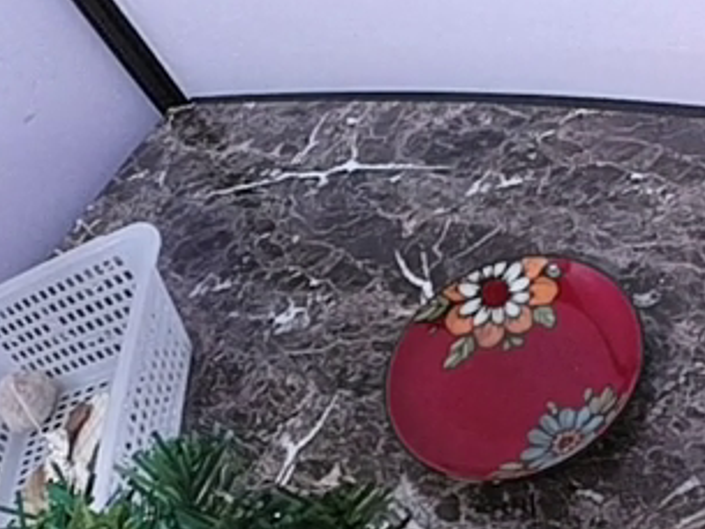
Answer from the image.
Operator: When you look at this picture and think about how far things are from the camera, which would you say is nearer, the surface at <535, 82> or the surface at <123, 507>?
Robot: the surface at <123, 507>
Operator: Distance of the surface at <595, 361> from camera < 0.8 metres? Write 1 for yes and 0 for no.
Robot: 1
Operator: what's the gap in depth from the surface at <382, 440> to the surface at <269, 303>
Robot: 0.136 metres
